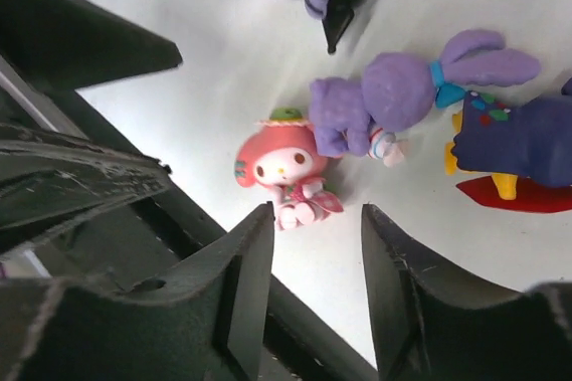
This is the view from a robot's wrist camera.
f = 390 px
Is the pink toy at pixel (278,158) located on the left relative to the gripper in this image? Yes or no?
yes
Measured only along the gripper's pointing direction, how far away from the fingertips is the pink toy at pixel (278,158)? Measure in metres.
0.039 metres
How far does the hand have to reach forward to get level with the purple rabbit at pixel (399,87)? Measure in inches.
1.7 inches
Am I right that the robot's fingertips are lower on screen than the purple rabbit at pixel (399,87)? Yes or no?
yes
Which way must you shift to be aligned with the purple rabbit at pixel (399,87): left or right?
right
